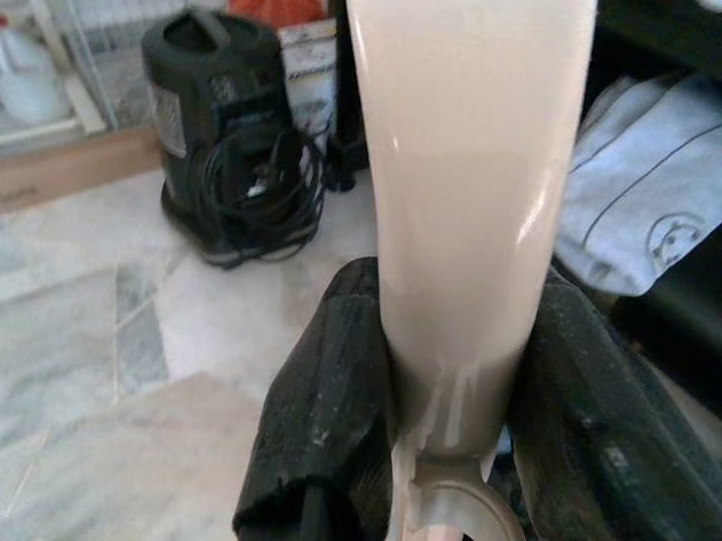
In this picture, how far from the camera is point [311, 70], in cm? Roughly 101.0 centimetres from the viewpoint.
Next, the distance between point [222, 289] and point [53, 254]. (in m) Roughly 0.372 metres in a straight line.
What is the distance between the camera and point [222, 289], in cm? The depth is 96.0 centimetres.
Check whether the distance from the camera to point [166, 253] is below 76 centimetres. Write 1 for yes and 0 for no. 0
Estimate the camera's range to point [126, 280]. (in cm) About 95.4 centimetres.
